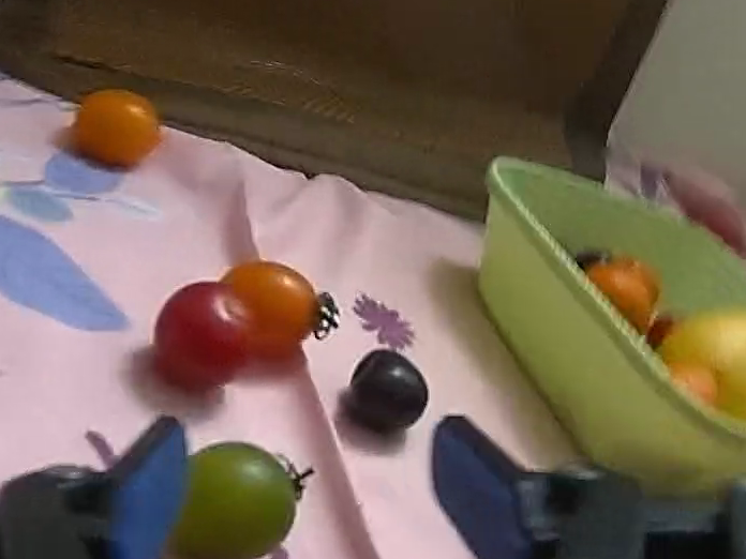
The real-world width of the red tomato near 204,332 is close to 0.026 m.
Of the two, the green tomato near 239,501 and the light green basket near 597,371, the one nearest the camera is the green tomato.
